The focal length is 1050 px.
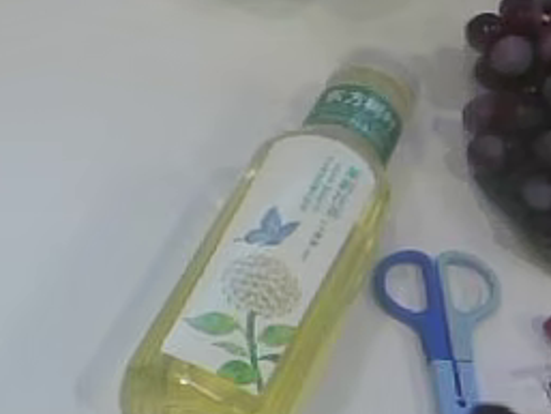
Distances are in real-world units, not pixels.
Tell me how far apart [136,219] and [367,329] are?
0.110 meters

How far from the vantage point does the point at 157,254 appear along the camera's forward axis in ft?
1.477

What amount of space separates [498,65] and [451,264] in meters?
0.094

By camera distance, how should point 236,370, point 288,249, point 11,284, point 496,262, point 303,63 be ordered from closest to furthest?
1. point 236,370
2. point 288,249
3. point 11,284
4. point 496,262
5. point 303,63

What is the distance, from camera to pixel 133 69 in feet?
1.681

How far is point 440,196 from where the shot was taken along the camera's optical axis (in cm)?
49.6

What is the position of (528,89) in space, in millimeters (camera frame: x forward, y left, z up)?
(493, -115, 54)

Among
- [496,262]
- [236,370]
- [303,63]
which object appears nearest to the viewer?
[236,370]

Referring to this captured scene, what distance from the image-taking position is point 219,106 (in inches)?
19.99

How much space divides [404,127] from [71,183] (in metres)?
0.165

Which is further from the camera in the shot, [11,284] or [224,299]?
[11,284]

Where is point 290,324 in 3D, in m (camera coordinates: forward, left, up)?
(0.370, -0.005, -0.041)

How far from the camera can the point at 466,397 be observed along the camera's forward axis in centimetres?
42.8

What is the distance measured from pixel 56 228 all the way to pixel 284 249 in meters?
0.116

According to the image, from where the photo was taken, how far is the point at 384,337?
1.462 ft

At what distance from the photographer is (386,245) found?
47.4 centimetres

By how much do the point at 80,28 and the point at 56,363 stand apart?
7.36 inches

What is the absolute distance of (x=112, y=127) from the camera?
48.8cm

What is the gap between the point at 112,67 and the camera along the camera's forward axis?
511mm

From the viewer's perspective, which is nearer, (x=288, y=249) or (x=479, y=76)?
(x=288, y=249)

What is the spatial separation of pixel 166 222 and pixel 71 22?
129 millimetres

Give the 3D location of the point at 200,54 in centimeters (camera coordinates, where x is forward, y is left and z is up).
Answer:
(52.6, 3.8, 7.6)
